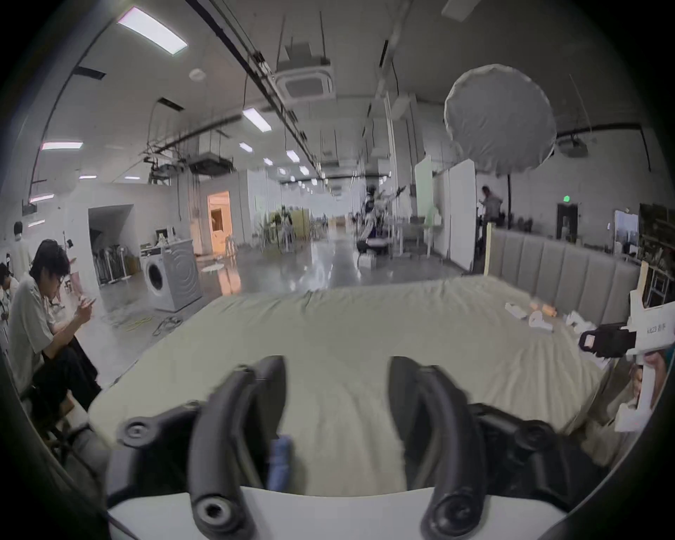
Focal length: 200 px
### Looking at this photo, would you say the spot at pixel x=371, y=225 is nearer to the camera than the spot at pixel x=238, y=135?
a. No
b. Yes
b.

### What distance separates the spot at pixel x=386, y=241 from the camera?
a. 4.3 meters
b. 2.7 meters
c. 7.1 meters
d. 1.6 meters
a.

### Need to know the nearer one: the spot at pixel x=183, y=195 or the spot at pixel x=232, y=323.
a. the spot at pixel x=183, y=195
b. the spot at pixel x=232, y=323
b.

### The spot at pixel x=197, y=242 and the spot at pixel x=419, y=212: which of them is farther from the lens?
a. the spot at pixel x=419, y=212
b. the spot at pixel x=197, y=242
b.

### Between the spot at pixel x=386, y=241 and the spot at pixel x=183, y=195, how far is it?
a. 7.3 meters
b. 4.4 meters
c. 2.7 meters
a.

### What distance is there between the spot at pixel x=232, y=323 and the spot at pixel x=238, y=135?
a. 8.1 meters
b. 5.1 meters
a.

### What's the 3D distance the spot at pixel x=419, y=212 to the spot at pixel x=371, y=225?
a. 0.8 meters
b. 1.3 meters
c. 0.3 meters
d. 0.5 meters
b.

